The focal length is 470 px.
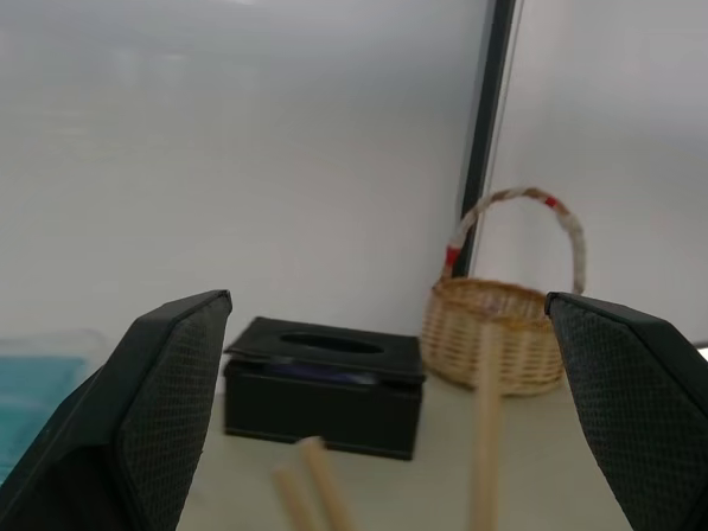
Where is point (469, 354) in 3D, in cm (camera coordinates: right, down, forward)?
(14.8, 11.6, 61.1)

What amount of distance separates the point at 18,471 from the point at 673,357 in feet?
0.29

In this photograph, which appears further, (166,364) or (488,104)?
(488,104)

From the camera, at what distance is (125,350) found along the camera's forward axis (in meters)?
0.07

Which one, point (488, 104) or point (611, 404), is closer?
point (611, 404)

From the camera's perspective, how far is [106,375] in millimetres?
64

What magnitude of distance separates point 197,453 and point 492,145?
2.883 feet

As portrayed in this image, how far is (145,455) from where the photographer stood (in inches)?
2.47

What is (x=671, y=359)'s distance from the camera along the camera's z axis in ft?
0.23

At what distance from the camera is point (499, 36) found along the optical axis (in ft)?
2.68

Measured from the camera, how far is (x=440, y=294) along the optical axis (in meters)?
0.68

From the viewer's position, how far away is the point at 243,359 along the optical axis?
50.6 cm

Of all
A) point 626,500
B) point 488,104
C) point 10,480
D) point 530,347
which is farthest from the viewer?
point 488,104

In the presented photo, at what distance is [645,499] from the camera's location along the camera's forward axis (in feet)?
0.23

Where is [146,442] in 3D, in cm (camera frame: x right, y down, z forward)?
(-2.8, 2.4, 6.3)

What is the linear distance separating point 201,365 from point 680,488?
0.248 feet

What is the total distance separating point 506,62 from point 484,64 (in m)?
0.04

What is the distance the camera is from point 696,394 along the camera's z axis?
0.06m

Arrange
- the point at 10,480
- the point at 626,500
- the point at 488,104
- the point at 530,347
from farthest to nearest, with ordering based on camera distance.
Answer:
1. the point at 488,104
2. the point at 530,347
3. the point at 626,500
4. the point at 10,480

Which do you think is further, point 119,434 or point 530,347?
point 530,347

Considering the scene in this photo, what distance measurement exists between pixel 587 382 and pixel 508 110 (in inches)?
32.66

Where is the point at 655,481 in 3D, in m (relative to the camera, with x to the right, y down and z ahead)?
(0.044, 0.032, 0.069)
